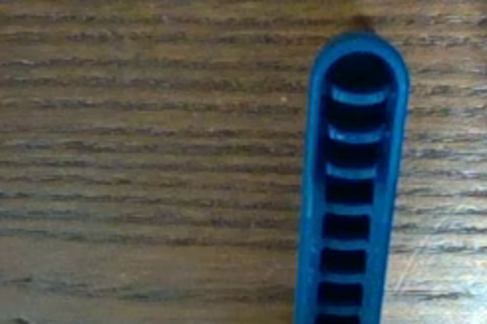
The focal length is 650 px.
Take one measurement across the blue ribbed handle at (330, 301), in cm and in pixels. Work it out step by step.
Actual size ≈ 1.1 cm
Edge pixels: (296, 298), (379, 306)
Size in the image = √((379 − 296)² + (306 − 298)²) = 83 px
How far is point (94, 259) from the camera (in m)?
0.090
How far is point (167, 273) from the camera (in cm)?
9.0
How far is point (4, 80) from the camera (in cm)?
8.3
